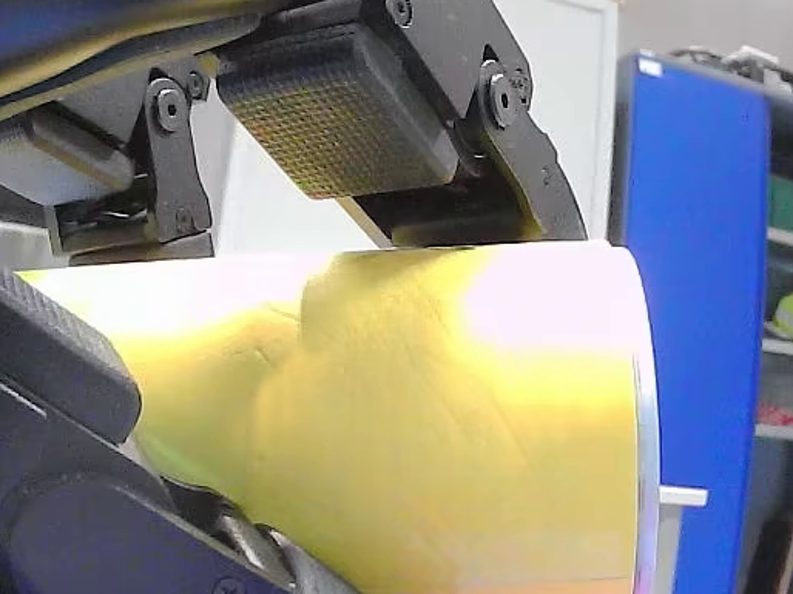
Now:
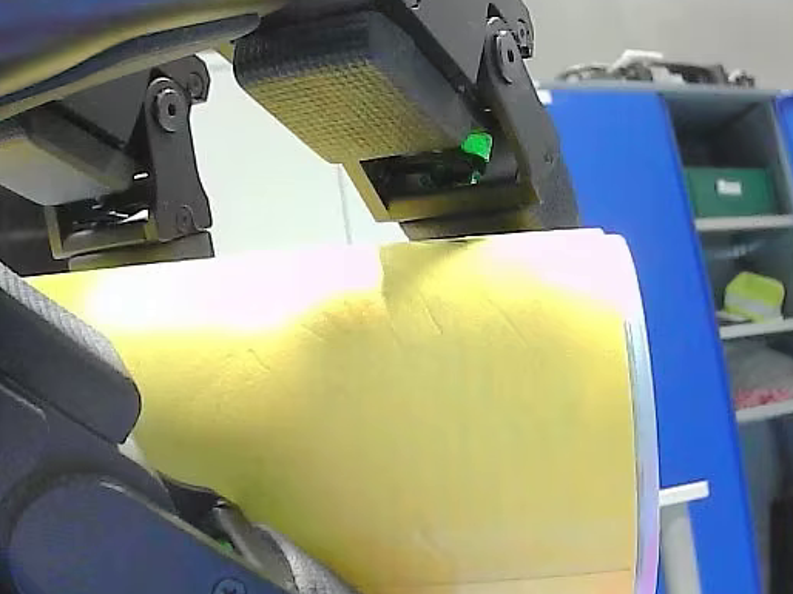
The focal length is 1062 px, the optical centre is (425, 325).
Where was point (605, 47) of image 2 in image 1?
[725, 37]
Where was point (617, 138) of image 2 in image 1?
[714, 128]
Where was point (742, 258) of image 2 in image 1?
out of view
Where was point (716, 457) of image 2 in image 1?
[724, 465]
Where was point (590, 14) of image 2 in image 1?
[718, 2]
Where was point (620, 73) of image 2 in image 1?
[734, 66]
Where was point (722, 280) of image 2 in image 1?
[779, 292]
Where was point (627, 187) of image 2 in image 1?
[710, 178]
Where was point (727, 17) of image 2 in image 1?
out of view
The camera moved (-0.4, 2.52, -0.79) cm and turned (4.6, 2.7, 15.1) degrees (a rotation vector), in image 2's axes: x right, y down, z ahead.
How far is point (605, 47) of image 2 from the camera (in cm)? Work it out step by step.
Match in image 1: (725, 37)
Lens distortion: too large to triangulate
Depth ≈ 327.3 cm
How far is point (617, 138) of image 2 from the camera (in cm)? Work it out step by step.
Match in image 1: (714, 128)
Lens distortion: too large to triangulate
Depth ≈ 284.8 cm
